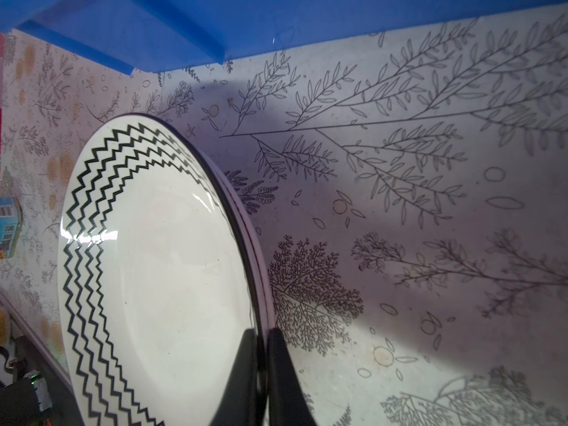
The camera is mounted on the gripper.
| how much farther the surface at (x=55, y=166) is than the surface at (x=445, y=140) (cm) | 16.4 |
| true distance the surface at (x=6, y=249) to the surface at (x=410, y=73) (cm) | 54.6 |
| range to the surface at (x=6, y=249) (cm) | 33.3 |
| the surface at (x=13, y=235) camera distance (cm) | 32.9 |
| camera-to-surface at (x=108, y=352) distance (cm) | 18.1 |
